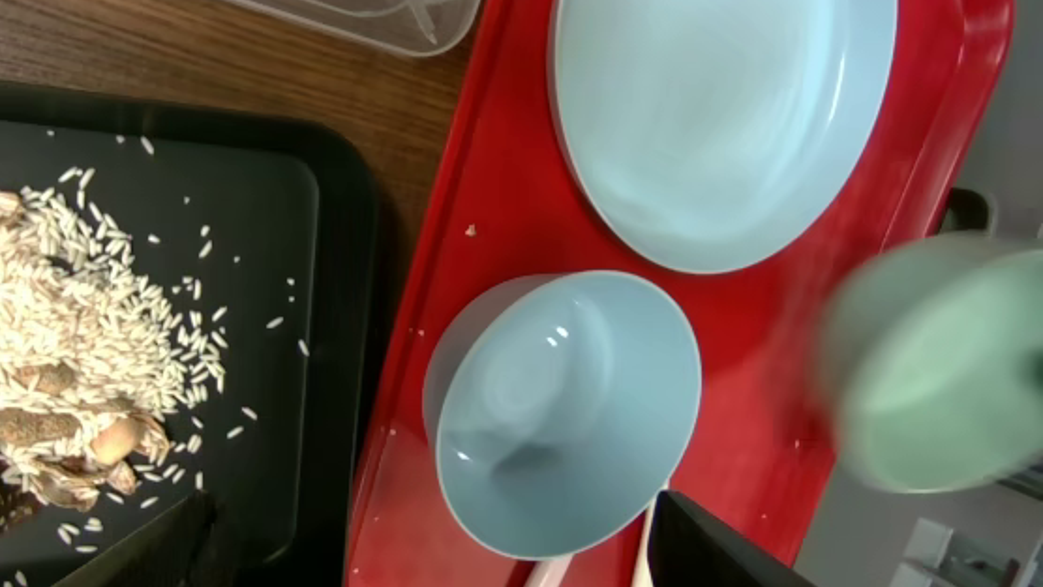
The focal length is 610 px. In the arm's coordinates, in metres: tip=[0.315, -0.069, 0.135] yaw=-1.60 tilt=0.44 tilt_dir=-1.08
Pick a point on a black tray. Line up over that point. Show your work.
Black tray: pixel (274, 177)
Going straight down, the gripper lands at: (293, 307)
Gap right in the image ≈ -0.004 m
Gap up in the image ≈ 0.048 m
Image right, in the arm's axes = (cos(yaw), sin(yaw)) = (cos(-1.60), sin(-1.60)) = (-0.029, -1.000)
Image up, in the arm's axes = (-sin(yaw), cos(yaw)) = (1.000, -0.029)
Move = gap right × image right + gap up × image up = -0.004 × (-0.029, -1.000) + 0.048 × (1.000, -0.029) = (0.048, 0.003) m
Goal = tip + move = (0.315, -0.069) + (0.048, 0.003) = (0.363, -0.066) m
Distance to move = √(0.048² + 0.003²) = 0.048 m
Lined up to begin with (within 0.02 m)? 0.048 ≥ 0.02, so no
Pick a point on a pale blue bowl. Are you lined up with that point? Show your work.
Pale blue bowl: pixel (561, 409)
Going straight down, the gripper lands at: (293, 307)
Gap right in the image ≈ 0.119 m
Gap up in the image ≈ -0.058 m
Image right, in the arm's axes = (cos(yaw), sin(yaw)) = (cos(-1.60), sin(-1.60)) = (-0.029, -1.000)
Image up, in the arm's axes = (-sin(yaw), cos(yaw)) = (1.000, -0.029)
Move = gap right × image right + gap up × image up = 0.119 × (-0.029, -1.000) + (-0.058) × (1.000, -0.029) = (-0.061, -0.117) m
Goal = tip + move = (0.315, -0.069) + (-0.061, -0.117) = (0.254, -0.186) m
Distance to move = √((-0.061)² + (-0.117)²) = 0.132 m
Lined up (within 0.02 m)? 0.132 ≥ 0.02, so no
